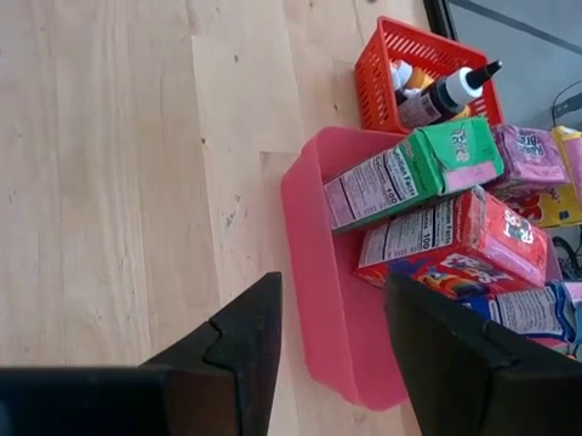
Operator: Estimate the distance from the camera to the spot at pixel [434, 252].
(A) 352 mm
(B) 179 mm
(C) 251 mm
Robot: (C)
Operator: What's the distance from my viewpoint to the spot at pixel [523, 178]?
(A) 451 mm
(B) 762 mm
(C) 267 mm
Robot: (C)
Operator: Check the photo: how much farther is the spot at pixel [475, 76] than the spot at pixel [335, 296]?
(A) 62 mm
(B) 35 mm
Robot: (A)
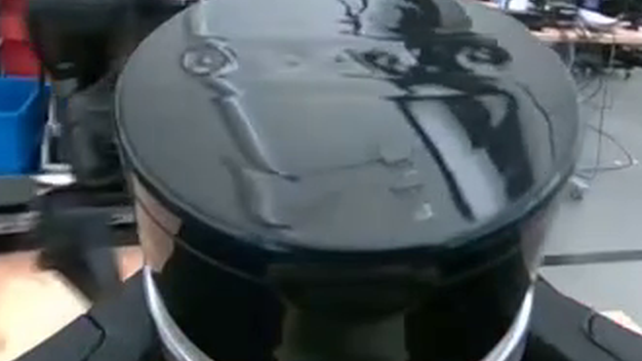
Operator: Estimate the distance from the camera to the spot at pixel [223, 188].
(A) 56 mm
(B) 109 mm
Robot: (A)
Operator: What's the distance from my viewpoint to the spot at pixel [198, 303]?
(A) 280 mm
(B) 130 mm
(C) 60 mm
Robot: (C)
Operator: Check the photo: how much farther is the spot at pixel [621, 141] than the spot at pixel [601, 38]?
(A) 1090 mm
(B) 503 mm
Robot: (A)
